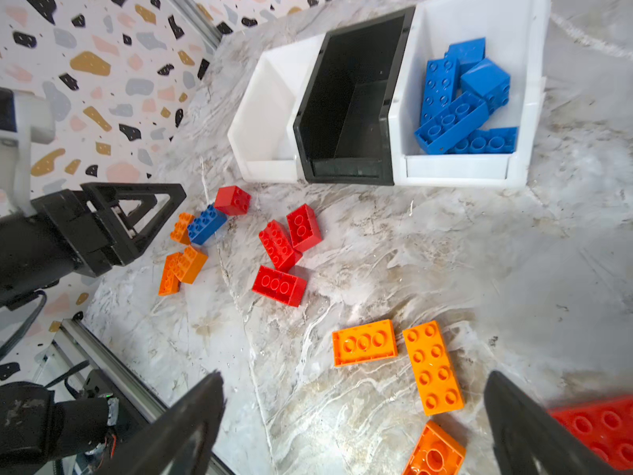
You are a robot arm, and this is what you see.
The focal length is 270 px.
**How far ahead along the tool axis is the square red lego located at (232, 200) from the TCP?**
About 319 mm

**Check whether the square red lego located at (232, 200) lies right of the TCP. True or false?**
False

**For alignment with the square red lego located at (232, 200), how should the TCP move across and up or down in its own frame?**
180 mm left; 49 mm down

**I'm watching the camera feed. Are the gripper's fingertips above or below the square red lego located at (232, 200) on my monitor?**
Below

